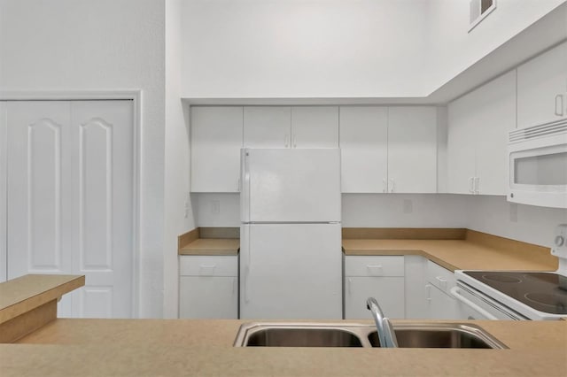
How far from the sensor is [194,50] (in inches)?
110

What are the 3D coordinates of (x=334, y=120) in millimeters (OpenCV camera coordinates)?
(459, -611, 2959)

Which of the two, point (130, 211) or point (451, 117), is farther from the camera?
point (451, 117)

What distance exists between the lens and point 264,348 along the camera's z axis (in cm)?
53

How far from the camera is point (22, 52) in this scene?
236cm

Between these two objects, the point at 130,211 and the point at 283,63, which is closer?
the point at 130,211

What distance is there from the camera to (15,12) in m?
2.35

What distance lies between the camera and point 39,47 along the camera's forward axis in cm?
236

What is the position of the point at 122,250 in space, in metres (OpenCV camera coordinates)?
(-1.15, 0.44, 2.35)

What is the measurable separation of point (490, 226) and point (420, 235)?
60cm

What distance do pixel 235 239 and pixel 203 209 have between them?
1.41ft

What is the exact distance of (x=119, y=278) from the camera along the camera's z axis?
234 cm

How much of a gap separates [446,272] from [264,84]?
200 cm

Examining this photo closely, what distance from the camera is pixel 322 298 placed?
2.51m

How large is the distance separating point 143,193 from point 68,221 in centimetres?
60

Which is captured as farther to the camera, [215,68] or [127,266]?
[215,68]

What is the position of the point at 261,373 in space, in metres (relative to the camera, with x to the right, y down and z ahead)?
(-0.03, 0.25, 0.45)

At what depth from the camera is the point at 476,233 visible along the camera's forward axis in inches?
117

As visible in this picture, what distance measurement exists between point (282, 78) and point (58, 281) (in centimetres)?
220

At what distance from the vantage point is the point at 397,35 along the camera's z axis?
2.77m

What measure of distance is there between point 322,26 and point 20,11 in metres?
2.25
